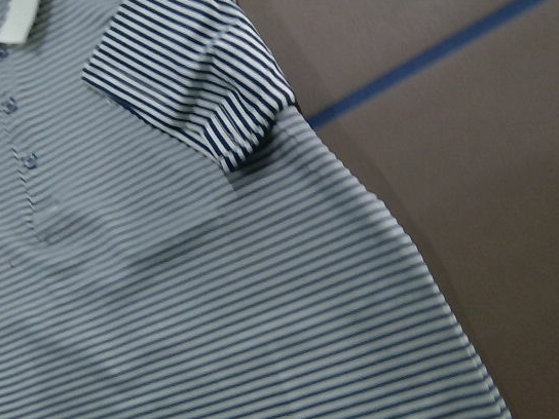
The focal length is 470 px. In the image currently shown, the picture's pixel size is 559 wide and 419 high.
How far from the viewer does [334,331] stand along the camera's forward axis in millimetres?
255

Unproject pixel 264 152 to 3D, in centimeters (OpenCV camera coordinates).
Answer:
(-0.9, -3.3, 27.3)

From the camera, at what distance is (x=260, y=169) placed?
0.902ft

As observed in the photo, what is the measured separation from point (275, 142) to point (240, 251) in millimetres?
66

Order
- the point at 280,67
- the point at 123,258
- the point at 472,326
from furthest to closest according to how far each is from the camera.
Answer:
the point at 123,258 > the point at 280,67 > the point at 472,326

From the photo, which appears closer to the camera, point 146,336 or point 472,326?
point 472,326

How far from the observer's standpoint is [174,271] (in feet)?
0.964

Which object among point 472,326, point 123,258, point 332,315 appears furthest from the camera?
point 123,258

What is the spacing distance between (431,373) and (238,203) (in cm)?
13.8

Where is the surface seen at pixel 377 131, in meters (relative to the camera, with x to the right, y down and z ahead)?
(0.053, -0.042, 0.258)

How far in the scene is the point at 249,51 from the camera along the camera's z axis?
26.8cm

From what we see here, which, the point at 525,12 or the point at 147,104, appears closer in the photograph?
the point at 525,12

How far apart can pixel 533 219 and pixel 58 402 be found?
12.00 inches

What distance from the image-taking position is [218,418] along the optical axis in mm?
275

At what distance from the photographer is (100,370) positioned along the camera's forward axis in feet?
0.993

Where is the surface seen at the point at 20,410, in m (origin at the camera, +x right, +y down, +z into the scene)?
(-0.172, 0.133, 0.318)

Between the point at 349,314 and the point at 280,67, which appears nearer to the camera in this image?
the point at 349,314

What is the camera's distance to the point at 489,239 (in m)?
0.237

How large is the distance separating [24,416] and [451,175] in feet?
1.015

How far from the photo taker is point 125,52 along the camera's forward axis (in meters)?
0.299

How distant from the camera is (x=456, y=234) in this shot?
24.1cm

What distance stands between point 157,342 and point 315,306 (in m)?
0.105
